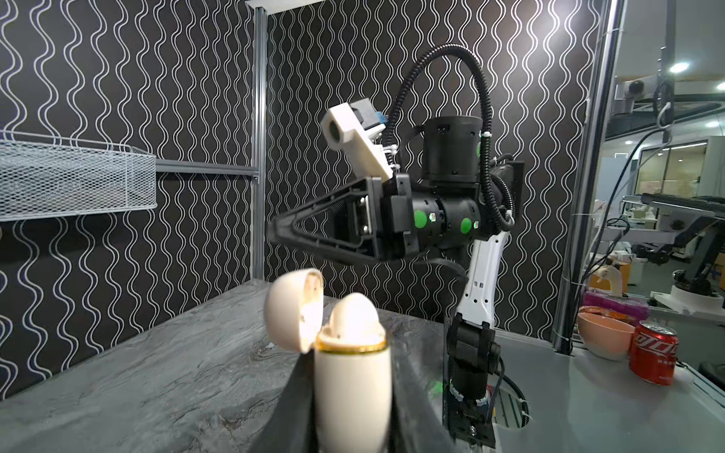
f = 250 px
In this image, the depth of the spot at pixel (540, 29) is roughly 0.649 m.
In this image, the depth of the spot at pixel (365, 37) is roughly 0.804 m.
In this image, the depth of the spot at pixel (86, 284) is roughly 0.557 m.
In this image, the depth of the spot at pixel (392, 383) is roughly 0.073 m.
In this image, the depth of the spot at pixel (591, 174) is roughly 0.615 m.
